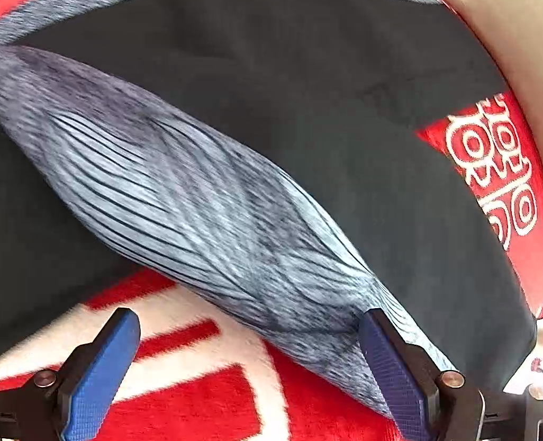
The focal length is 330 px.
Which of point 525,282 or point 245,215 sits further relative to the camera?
point 525,282

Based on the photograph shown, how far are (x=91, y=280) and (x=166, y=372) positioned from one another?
0.043 metres

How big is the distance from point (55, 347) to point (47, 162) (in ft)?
0.220

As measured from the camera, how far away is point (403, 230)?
0.135m

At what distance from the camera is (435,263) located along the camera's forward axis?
0.142 meters

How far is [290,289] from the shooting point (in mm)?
105

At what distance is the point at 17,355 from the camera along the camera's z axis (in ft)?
0.278

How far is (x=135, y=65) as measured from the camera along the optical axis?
116 millimetres

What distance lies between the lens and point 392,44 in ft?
0.577

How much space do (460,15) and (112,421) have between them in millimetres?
430

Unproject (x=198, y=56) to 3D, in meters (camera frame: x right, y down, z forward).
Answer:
(-0.032, -0.074, 0.131)

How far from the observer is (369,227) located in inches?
4.95

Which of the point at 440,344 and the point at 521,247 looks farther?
the point at 521,247

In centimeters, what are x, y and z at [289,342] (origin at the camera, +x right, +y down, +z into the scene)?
(0.7, 4.3, 11.0)

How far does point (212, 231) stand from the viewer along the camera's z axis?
10.0cm

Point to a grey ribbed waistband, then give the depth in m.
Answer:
(193,206), 0.099 m

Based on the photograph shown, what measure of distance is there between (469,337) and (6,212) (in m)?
0.222

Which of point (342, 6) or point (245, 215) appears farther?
point (342, 6)
